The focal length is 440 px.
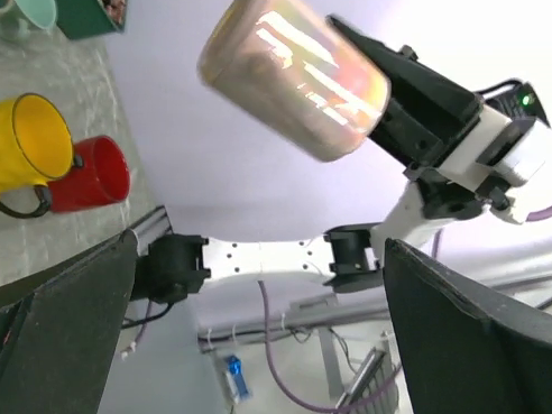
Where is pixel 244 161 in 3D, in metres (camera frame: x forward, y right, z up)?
(0.874, -0.064, 0.092)

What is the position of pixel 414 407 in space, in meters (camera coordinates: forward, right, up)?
(0.117, 0.037, -0.053)

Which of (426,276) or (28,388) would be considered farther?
(426,276)

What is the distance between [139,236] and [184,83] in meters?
0.306

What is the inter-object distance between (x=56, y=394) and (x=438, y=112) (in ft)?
0.980

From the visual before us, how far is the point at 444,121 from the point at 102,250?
0.271 meters

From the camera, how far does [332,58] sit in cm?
27.9

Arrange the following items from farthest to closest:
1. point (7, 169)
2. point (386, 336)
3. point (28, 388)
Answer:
point (386, 336) > point (7, 169) > point (28, 388)

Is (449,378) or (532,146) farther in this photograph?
(532,146)

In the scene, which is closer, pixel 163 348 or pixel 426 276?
pixel 426 276

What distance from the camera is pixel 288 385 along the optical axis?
1047 millimetres

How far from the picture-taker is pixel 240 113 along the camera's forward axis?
852 millimetres

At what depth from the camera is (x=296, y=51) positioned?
0.877 feet

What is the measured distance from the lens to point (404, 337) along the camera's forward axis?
125 mm

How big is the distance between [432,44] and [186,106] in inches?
18.79

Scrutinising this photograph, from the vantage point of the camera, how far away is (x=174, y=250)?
0.583m

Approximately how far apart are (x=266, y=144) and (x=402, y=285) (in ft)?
2.463

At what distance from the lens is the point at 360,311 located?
0.880m

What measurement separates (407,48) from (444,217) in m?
0.188

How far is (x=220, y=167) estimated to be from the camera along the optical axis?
88.1 centimetres

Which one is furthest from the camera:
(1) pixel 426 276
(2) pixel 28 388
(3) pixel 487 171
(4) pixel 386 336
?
(4) pixel 386 336

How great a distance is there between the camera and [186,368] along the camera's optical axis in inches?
33.44

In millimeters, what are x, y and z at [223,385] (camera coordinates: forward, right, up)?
(1032, -122, -415)
